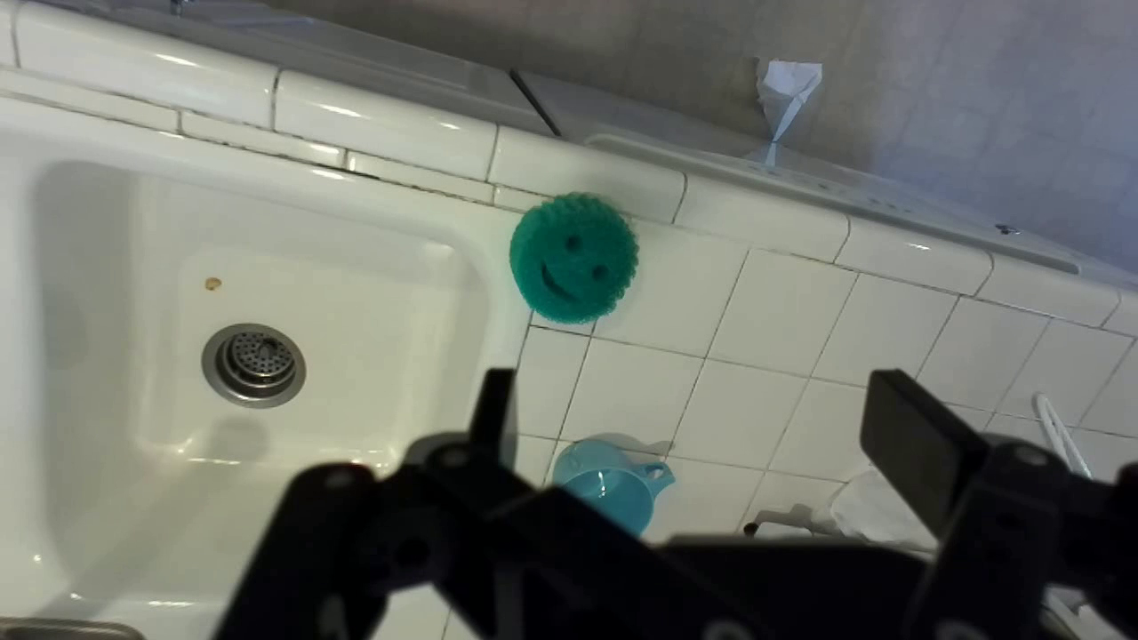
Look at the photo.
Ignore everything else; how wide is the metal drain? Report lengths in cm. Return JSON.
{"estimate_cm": 11.1}
